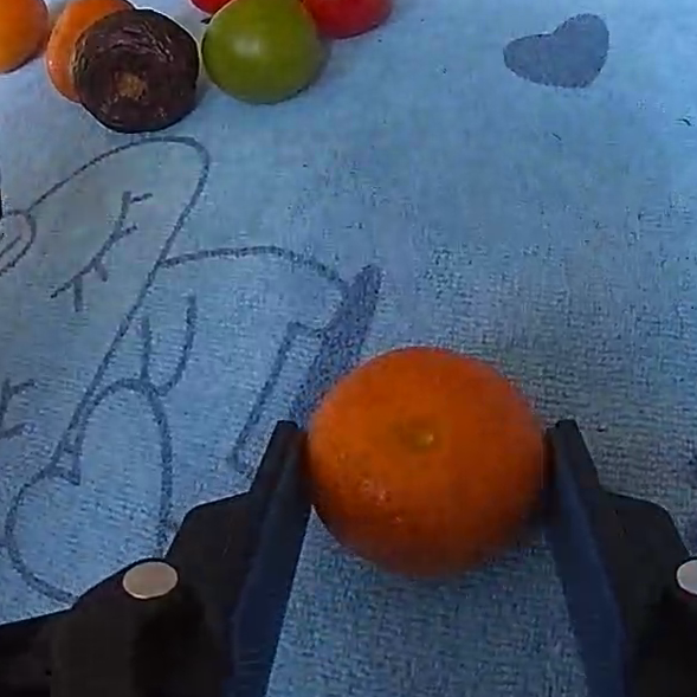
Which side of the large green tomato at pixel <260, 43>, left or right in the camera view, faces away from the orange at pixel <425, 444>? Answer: left
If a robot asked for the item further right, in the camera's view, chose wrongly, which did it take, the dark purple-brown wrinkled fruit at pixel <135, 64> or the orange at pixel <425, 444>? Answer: the dark purple-brown wrinkled fruit
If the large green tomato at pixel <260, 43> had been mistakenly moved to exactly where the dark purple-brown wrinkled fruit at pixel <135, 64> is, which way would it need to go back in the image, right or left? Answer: right
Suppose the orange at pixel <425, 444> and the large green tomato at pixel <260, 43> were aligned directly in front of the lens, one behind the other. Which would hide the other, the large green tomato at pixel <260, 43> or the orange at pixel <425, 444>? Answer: the orange
